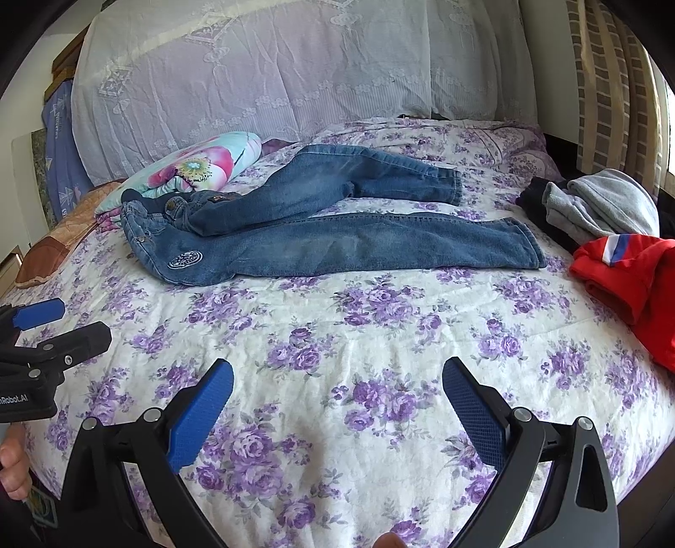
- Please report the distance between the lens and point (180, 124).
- About 699 mm.
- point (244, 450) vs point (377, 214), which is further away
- Point (377, 214).
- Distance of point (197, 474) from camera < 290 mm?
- Yep.
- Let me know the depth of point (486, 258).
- About 259 mm.
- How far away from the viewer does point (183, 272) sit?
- About 292 mm.
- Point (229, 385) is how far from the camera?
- About 106 mm.
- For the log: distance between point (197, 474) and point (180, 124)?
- About 1062 mm.
